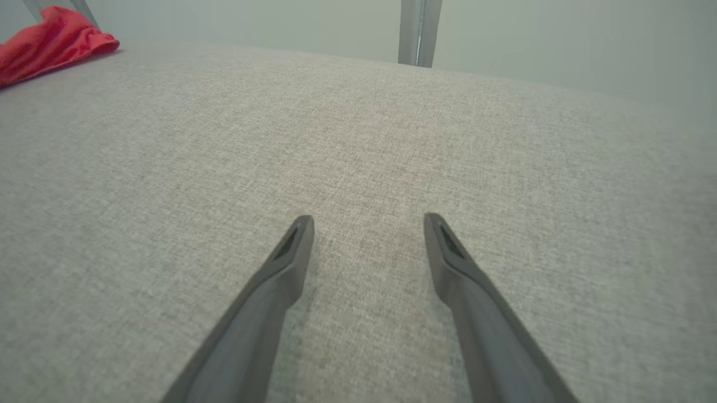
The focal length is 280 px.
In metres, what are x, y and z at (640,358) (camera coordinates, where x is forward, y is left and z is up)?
(0.081, -0.089, -0.050)

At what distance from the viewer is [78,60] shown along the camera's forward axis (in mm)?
298

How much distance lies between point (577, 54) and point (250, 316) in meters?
0.624

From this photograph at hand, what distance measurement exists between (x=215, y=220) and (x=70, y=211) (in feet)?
0.257

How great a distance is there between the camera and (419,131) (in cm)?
16.8

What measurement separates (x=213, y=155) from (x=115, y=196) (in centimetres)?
5.1

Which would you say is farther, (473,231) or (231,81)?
(231,81)

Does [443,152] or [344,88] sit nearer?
[443,152]

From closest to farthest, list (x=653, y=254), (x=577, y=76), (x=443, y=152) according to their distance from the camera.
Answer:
(x=653, y=254)
(x=443, y=152)
(x=577, y=76)

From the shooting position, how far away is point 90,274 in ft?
0.349

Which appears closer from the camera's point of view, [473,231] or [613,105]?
[473,231]

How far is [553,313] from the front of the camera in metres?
0.092

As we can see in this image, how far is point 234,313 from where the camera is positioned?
6.6 cm

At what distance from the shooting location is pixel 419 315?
0.093 metres

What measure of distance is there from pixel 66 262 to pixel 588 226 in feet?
0.728

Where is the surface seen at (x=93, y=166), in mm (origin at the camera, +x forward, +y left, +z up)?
(154, 152, 19)

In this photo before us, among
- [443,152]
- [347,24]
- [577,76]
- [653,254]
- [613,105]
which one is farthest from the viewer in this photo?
[347,24]

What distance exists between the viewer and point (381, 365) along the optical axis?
3.27 inches

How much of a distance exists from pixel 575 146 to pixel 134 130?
0.903 ft

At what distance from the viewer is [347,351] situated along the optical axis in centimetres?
8.6

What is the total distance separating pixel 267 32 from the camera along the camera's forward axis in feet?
2.109

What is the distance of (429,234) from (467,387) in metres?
0.047

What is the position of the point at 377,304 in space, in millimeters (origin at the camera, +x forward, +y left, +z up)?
(96, -7, -36)
